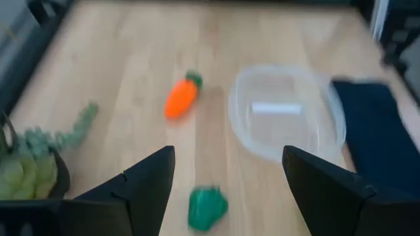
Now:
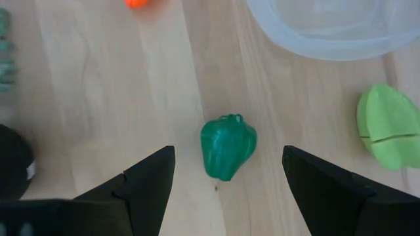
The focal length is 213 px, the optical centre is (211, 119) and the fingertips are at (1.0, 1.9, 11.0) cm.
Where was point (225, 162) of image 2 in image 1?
[203, 214]
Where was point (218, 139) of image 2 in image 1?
[201, 197]
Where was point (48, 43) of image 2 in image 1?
[111, 126]
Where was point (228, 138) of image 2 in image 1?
[208, 198]
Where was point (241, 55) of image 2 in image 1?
[226, 153]
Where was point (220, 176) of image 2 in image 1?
[197, 226]
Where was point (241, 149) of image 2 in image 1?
[215, 207]
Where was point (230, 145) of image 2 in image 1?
[208, 202]
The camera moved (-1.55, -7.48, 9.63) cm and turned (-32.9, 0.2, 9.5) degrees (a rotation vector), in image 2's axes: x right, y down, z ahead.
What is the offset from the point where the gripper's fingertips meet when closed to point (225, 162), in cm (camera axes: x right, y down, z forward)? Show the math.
Match in image 1: (203, 214)
Lens distortion: small
Corrected for the turn = (203, 214) rotated by (32.9, -0.2, -9.5) degrees = (208, 86)
Parallax in y = 86 - 162 = -76 px
Pixels from centre = 86 - 119 = -33 px
Depth = (focal length * move down - pixels from centre * move ahead) / parallax = (213 * (-7.48) - (-33) * 9.63) / (-76) = (-1593.24 - (-317.79)) / (-76) = -1275.45 / (-76) = 16.8 cm
Right of the camera = (x - centre x) * depth / focal length = (225 - 211) * 16.8 / 213 = 1.1 cm
Down from the camera = (y - centre y) * depth / focal length = (162 - 119) * 16.8 / 213 = 3.4 cm
Offset = (right, down, depth) - fingertips = (1.1, 3.4, 16.8) - (1.0, 1.9, 11.0) = (0.1, 1.5, 5.8) cm
Would the fingertips close on that exact spot? no
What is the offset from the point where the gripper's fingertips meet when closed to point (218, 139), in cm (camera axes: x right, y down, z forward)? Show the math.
Match in image 1: (201, 197)
Lens distortion: small
Corrected for the turn = (201, 197) rotated by (32.9, -0.2, -9.5) degrees = (203, 72)
Parallax in y = 72 - 139 = -67 px
Pixels from centre = 72 - 119 = -47 px
Depth = (focal length * move down - pixels from centre * move ahead) / parallax = (213 * (-7.48) - (-47) * 9.63) / (-67) = (-1593.24 - (-452.61)) / (-67) = -1140.63 / (-67) = 17.0 cm
Right of the camera = (x - centre x) * depth / focal length = (218 - 211) * 17.0 / 213 = 0.6 cm
Down from the camera = (y - centre y) * depth / focal length = (139 - 119) * 17.0 / 213 = 1.6 cm
Offset = (right, down, depth) - fingertips = (0.6, 1.6, 17.0) - (1.0, 1.9, 11.0) = (-0.4, -0.3, 6.0) cm
Would the fingertips close on that exact spot? no
